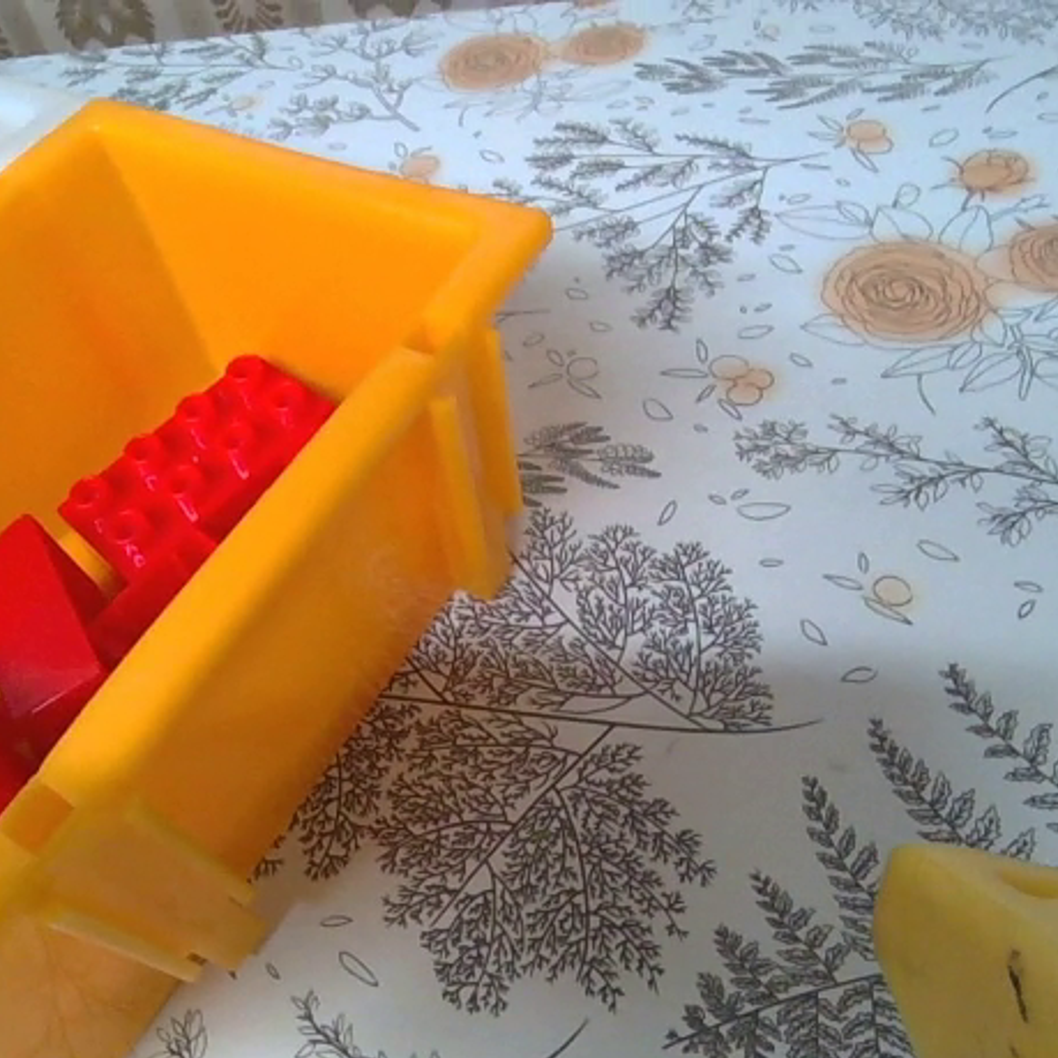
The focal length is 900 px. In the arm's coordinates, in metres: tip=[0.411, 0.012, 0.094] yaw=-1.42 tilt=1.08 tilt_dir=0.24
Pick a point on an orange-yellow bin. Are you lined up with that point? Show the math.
Orange-yellow bin: at (148, 247)
Going straight down, the gripper lands at: (507, 1021)
Gap right in the image ≈ -0.069 m
Gap up in the image ≈ 0.160 m
Image right, in the arm's axes = (cos(yaw), sin(yaw)) = (cos(-1.42), sin(-1.42)) = (0.150, -0.989)
Image up, in the arm's axes = (-sin(yaw), cos(yaw)) = (0.989, 0.150)
Move = gap right × image right + gap up × image up = -0.069 × (0.150, -0.989) + 0.160 × (0.989, 0.150) = (0.148, 0.092) m
New position = tip + move = (0.411, 0.012) + (0.148, 0.092) = (0.559, 0.104) m
Length of the move = √(0.148² + 0.092²) = 0.174 m
Lined up (within 0.02 m)? 0.174 ≥ 0.02, so no
